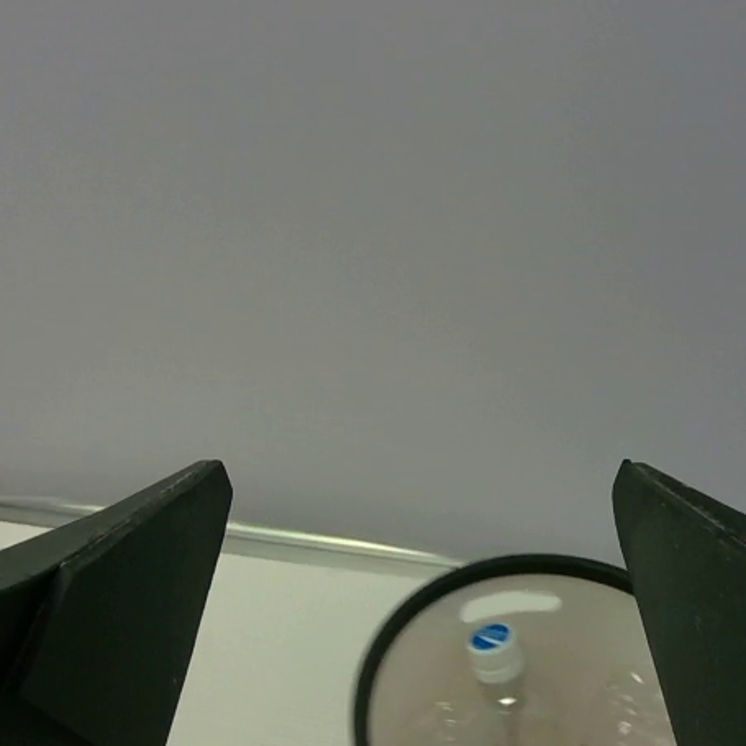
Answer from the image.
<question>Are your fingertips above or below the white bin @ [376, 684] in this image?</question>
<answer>The fingertips appear above the white bin @ [376, 684] in the image.</answer>
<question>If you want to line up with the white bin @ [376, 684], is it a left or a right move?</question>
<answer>Confirmed: left.</answer>
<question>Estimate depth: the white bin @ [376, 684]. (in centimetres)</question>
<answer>The camera is 32.7 centimetres from the white bin @ [376, 684].</answer>
